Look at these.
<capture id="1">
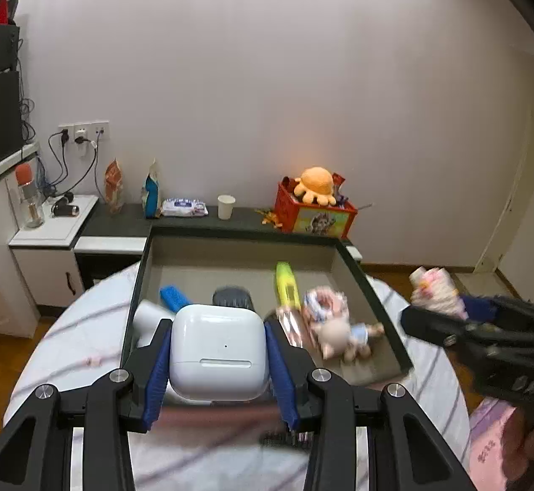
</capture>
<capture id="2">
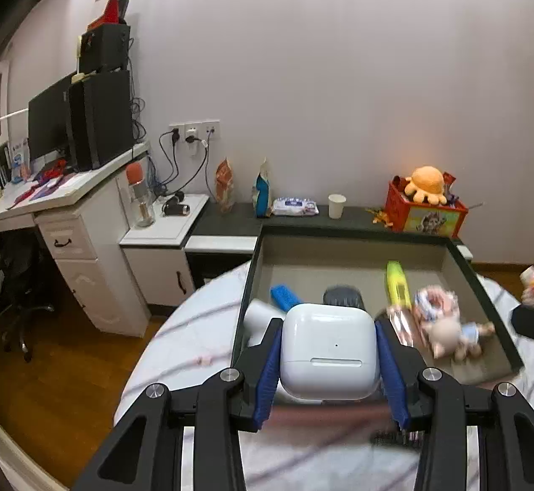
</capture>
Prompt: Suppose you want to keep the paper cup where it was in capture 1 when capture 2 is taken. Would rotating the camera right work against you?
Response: no

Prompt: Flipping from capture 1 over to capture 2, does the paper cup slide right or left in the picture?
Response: right

